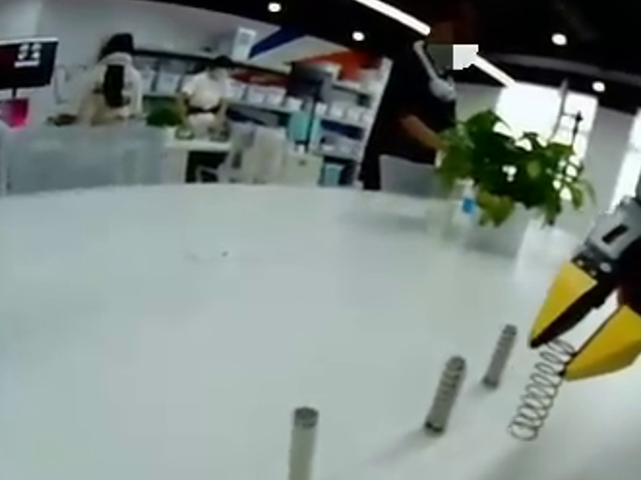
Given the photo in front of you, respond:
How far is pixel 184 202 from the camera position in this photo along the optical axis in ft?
2.89

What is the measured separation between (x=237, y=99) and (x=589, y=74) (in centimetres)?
414.7

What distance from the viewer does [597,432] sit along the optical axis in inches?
10.05

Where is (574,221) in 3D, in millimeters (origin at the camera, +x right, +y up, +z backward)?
(2816, 312, -4022)

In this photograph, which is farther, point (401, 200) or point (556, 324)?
point (401, 200)

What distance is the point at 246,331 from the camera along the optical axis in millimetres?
360

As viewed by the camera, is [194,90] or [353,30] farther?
[353,30]

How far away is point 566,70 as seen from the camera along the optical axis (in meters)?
4.24

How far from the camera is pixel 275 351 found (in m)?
0.33

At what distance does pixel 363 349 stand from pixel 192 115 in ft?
13.15

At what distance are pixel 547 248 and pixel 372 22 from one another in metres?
4.97

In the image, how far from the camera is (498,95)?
5.12 meters

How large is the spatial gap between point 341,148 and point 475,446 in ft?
16.04

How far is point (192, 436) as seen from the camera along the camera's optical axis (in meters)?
0.22

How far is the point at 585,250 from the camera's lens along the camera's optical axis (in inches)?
7.21

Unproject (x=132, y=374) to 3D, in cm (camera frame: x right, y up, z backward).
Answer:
(-14.3, -9.0, -27.1)

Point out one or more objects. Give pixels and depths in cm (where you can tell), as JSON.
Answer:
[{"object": "spring", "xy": [537, 390]}, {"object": "pin", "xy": [303, 453], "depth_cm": 17.5}]
